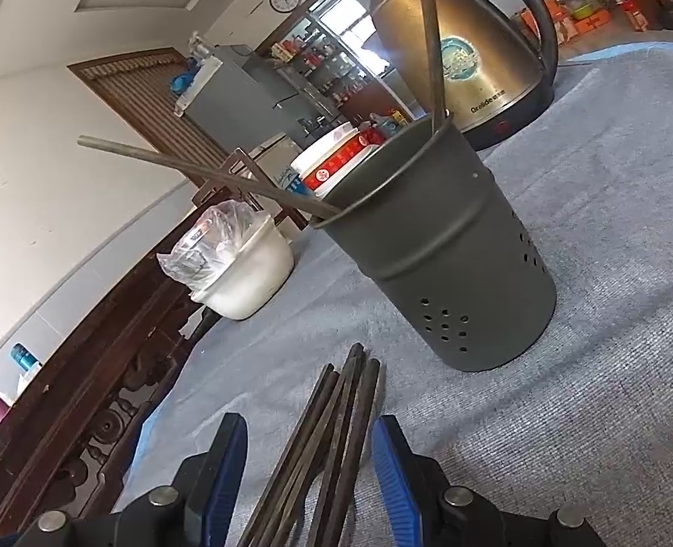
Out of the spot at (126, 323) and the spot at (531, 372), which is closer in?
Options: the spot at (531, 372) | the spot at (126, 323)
the spot at (531, 372)
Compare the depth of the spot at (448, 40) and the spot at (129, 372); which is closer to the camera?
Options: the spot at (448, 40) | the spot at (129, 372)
the spot at (448, 40)
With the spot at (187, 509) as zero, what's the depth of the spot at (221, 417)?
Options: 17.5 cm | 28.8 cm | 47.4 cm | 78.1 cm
28.8 cm
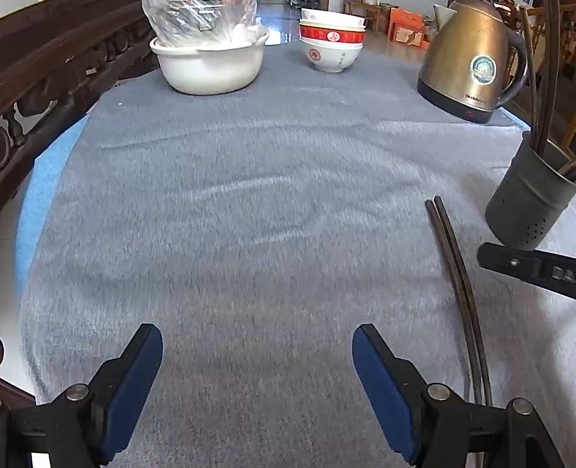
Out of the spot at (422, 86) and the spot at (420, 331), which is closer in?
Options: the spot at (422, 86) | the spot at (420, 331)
the spot at (420, 331)
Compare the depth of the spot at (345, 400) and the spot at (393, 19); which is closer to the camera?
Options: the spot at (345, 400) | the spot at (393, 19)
the spot at (345, 400)
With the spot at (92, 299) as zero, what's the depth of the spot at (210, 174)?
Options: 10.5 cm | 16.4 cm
10.5 cm
